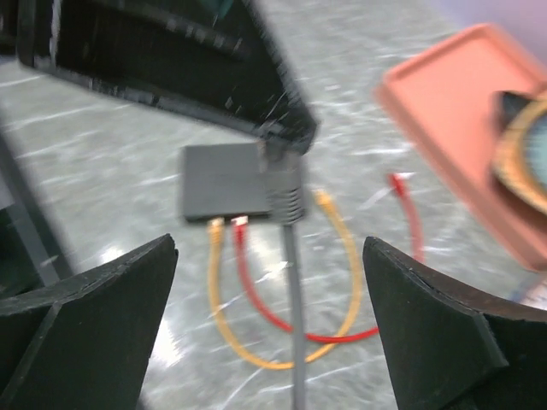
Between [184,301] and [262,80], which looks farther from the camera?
[184,301]

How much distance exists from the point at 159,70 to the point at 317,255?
1.134ft

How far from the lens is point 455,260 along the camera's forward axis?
0.424 meters

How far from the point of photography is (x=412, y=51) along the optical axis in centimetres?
55.9

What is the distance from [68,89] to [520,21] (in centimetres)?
69.2

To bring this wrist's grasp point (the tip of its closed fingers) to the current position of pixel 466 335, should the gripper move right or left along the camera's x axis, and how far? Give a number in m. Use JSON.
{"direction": "right", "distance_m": 0.043}

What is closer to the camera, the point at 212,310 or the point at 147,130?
the point at 212,310

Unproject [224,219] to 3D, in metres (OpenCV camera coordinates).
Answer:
(-0.070, 0.020, 0.422)

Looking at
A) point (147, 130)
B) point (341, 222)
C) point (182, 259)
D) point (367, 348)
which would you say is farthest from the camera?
point (147, 130)

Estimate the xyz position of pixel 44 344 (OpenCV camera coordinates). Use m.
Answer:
(-0.048, 0.029, 0.068)

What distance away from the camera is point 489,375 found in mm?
60

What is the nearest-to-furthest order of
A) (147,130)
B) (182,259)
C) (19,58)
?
1. (19,58)
2. (182,259)
3. (147,130)

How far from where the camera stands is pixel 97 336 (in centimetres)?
8.7

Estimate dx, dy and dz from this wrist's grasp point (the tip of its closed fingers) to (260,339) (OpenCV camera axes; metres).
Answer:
(-0.017, 0.136, 0.231)

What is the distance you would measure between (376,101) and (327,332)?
346 mm

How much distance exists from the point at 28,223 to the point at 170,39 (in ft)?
1.438

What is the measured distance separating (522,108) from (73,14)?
0.517m

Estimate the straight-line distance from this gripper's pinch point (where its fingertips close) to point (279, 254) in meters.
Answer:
0.273

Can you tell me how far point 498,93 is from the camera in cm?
45.7

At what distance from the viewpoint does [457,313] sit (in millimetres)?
71

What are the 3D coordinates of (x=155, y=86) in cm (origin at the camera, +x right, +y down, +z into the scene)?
(-3.8, -3.6, 10.3)

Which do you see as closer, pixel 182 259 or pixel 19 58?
pixel 19 58

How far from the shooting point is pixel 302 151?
0.123 meters

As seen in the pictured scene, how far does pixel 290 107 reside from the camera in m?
0.115

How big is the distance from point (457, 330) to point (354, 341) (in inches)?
13.45

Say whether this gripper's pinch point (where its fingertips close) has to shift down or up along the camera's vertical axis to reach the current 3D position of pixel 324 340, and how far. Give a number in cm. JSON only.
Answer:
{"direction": "down", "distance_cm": 13.4}

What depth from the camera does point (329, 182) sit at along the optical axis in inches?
18.10
